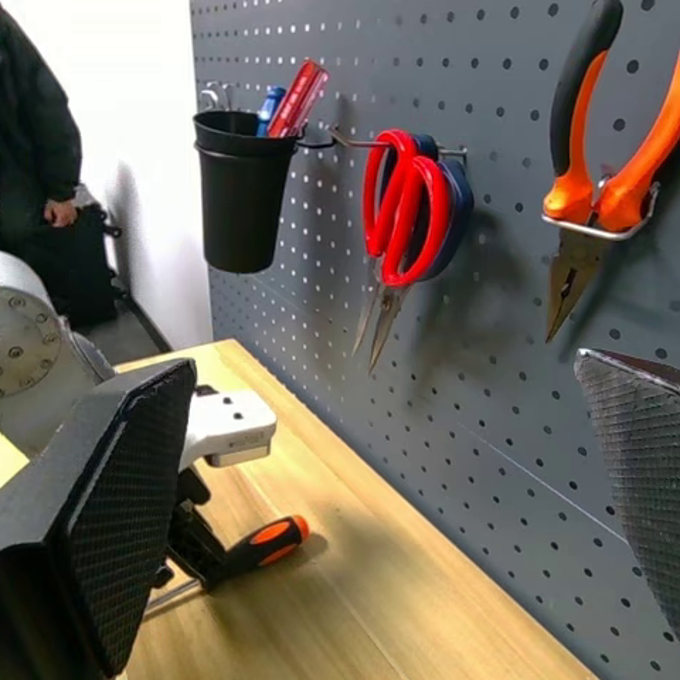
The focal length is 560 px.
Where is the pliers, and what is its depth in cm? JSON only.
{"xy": [592, 216], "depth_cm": 25.5}
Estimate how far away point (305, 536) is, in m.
0.430
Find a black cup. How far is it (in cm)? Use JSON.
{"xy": [244, 166], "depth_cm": 42.3}
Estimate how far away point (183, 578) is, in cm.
40.5
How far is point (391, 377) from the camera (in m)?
0.475
